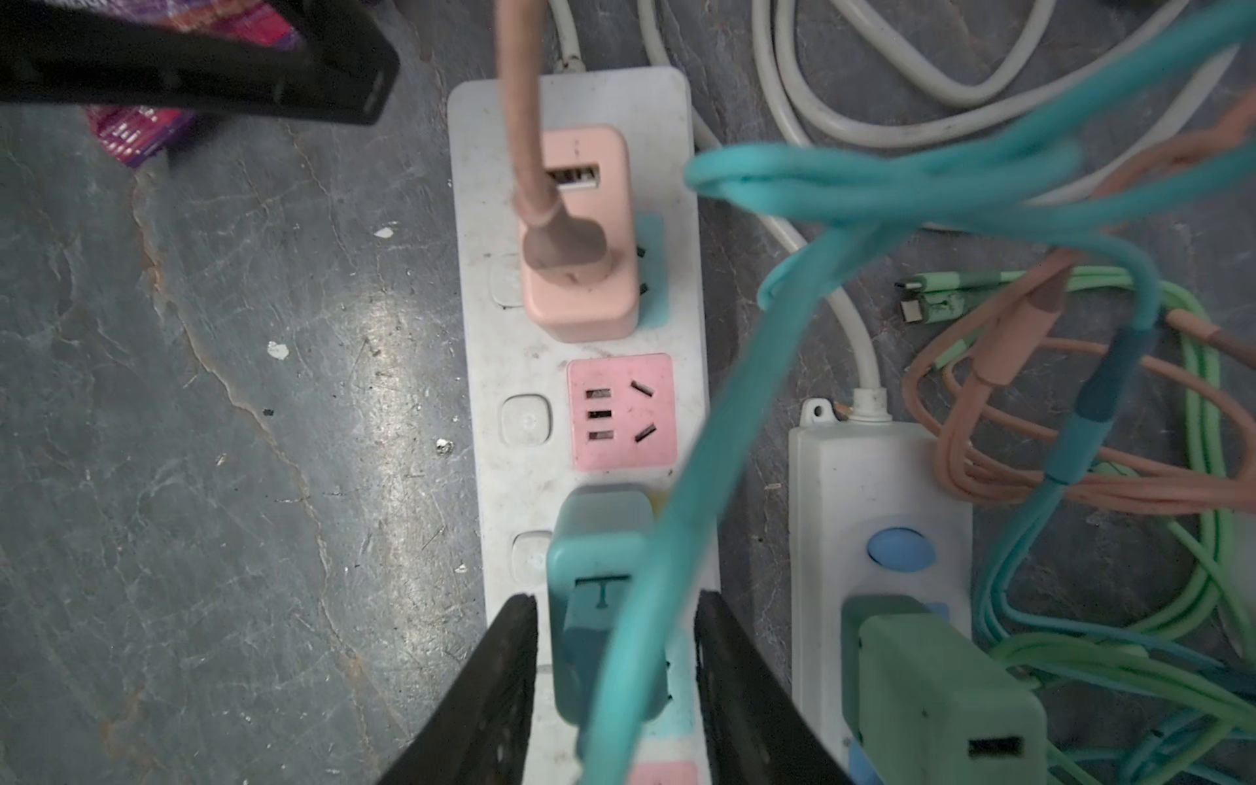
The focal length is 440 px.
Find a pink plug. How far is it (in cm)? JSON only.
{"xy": [583, 312], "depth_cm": 10.6}
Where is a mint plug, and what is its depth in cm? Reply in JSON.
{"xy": [937, 706], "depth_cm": 10.2}
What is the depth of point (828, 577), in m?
0.146
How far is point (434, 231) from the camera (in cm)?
17.0
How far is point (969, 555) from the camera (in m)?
0.145
